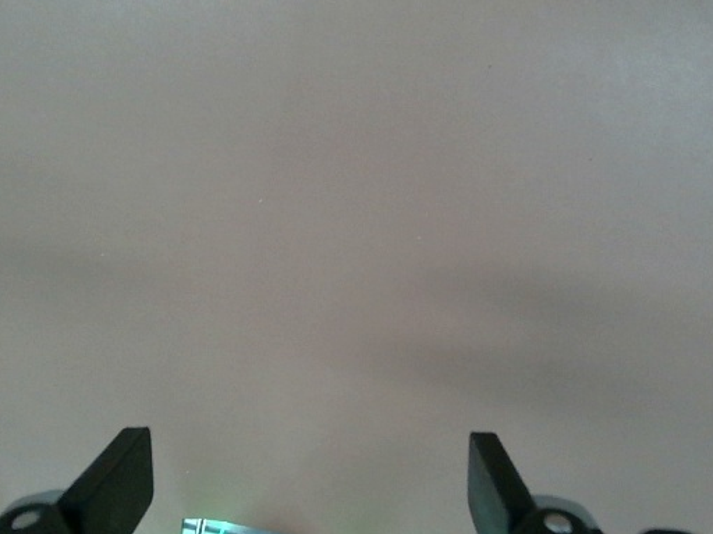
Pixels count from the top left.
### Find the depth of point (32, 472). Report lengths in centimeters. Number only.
61.6

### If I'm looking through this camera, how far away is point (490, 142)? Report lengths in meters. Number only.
0.500

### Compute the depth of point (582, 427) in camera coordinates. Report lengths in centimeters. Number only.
58.6

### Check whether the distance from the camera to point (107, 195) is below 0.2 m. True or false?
false

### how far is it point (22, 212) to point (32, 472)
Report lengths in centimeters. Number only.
30.6

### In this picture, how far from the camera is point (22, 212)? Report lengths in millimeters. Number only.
526

